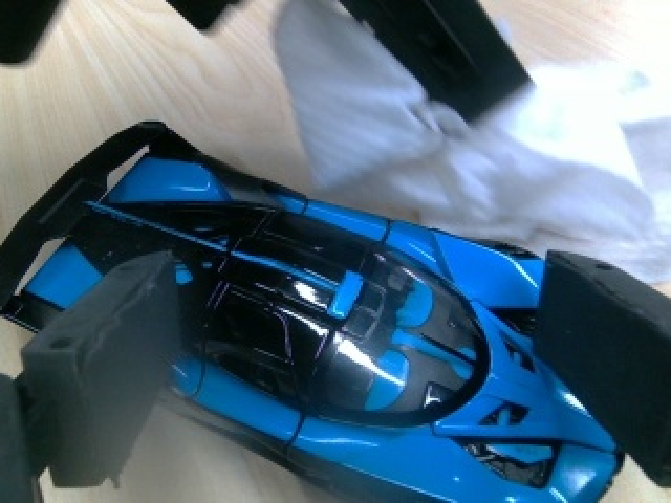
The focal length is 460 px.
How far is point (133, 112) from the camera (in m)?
0.199
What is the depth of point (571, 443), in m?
0.090
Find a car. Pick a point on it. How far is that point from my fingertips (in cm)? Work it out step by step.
Where the fingertips would meet: at (354, 277), depth ~ 11.2 cm
Car: at (357, 363), depth ~ 9.4 cm
Forward = object depth - fingertip depth = 9.4 - 11.2 = -1.8 cm
Right of the fingertips ~ -0.1 cm
Down from the fingertips ~ 1.7 cm
Total distance = sqrt(forward**2 + right**2 + down**2) = sqrt((-1.8)**2 + (-0.1)**2 + 1.7**2) = 2.5 cm
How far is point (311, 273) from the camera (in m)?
0.099
